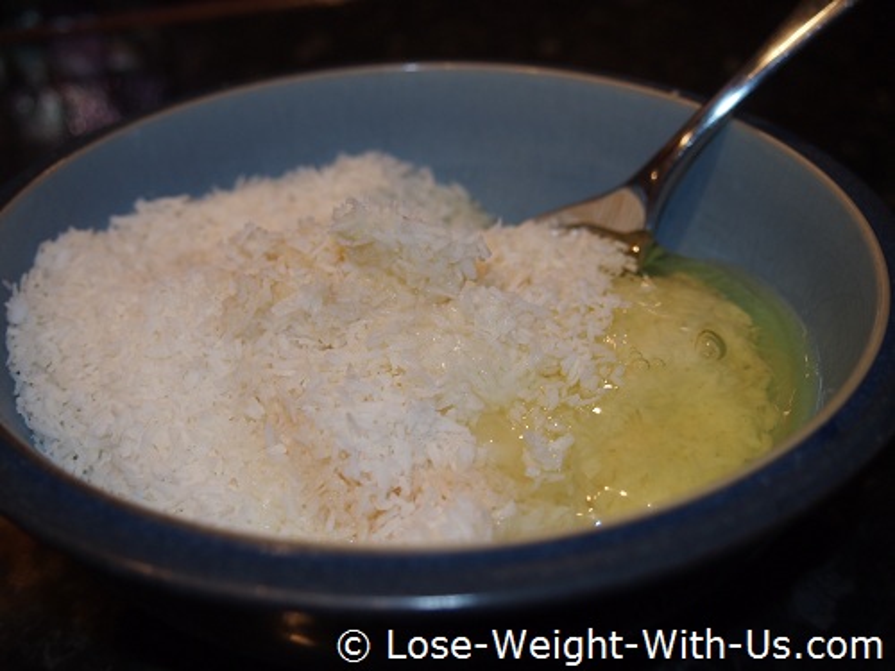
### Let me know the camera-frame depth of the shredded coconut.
24.9 cm

